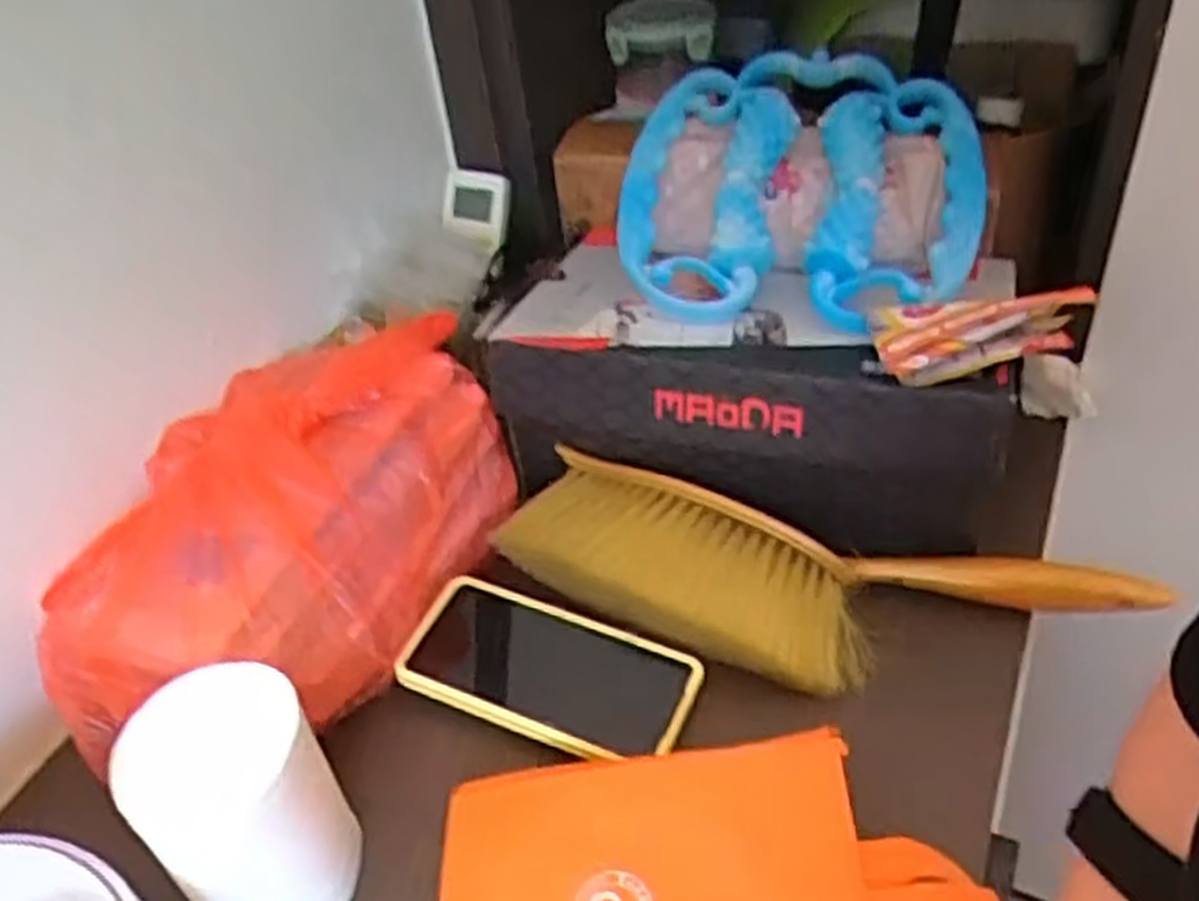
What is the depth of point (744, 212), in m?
0.67
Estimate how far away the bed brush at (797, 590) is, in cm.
61.4
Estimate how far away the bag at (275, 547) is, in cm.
61.4
